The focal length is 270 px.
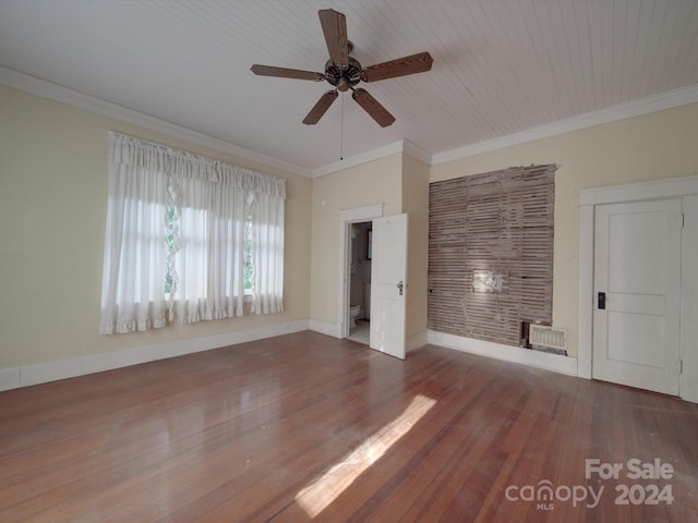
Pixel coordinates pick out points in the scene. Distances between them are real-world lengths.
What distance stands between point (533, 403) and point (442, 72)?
3220 millimetres

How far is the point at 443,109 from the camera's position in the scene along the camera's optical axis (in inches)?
123

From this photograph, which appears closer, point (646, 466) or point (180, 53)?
point (646, 466)

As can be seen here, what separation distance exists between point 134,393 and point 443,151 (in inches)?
195

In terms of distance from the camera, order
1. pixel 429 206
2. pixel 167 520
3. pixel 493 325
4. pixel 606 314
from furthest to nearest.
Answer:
pixel 429 206 > pixel 493 325 > pixel 606 314 > pixel 167 520

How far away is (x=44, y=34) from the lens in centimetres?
219

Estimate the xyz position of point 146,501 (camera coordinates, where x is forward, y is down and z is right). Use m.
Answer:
(1.44, 1.29, -1.08)

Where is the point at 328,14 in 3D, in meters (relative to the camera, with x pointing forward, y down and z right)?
(1.56, -1.43, -0.12)

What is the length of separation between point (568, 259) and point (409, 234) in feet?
6.39

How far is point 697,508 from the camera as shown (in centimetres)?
146

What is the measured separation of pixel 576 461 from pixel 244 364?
326 cm

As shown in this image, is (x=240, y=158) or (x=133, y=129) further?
(x=240, y=158)

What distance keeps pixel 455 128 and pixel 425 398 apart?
10.8 ft

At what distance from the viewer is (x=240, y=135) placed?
388cm

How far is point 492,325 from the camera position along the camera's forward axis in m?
3.74

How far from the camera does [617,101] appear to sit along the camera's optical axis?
290 centimetres

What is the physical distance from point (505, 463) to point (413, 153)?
3.75 meters

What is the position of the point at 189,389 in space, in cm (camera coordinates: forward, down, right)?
(273, 130, -162)

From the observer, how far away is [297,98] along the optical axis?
2.92m

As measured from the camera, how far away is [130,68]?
2.55 meters

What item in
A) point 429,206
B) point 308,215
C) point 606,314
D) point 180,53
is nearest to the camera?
point 180,53

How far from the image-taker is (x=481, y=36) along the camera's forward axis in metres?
2.11

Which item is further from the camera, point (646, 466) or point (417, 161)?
point (417, 161)
